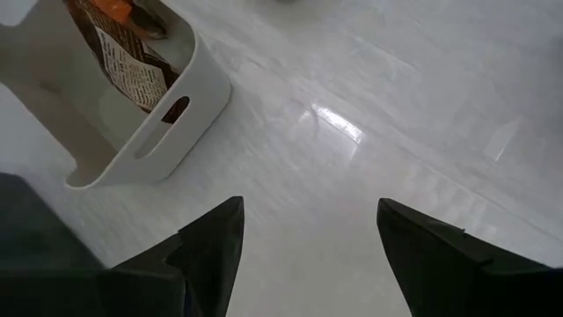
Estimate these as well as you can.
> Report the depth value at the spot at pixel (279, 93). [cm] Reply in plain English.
From where the picture was taken, the spot at pixel (279, 93) is about 25.6 cm away.
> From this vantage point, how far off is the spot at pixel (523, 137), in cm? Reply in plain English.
In camera coordinates, the spot at pixel (523, 137) has a depth of 21.1 cm.
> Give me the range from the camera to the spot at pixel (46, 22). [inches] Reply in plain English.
The spot at pixel (46, 22) appears at a camera distance of 10.6 in.
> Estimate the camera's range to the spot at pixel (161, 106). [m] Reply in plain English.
In camera coordinates, the spot at pixel (161, 106) has a depth of 0.184 m.
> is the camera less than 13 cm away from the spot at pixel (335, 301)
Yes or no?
No
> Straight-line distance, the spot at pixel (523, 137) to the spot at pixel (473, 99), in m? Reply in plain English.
Straight-line distance, the spot at pixel (523, 137) to the spot at pixel (473, 99): 0.045 m.
